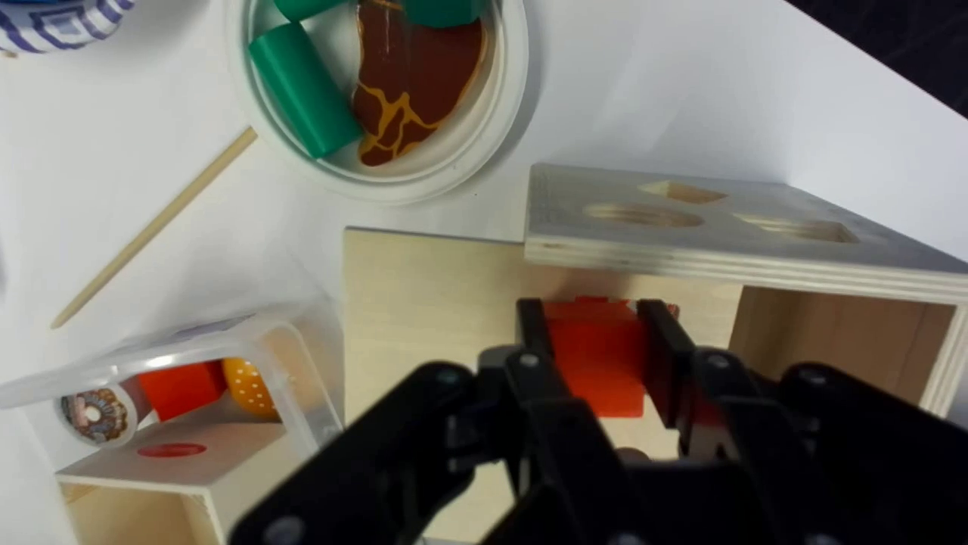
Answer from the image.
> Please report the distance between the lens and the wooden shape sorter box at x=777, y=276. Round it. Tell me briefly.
Around 16 centimeters.
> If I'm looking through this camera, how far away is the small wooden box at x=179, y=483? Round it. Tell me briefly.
About 27 centimeters.
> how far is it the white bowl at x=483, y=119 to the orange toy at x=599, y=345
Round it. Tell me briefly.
Roughly 16 centimeters.
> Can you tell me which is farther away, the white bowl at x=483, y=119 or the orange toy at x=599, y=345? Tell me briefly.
The more distant is the white bowl.
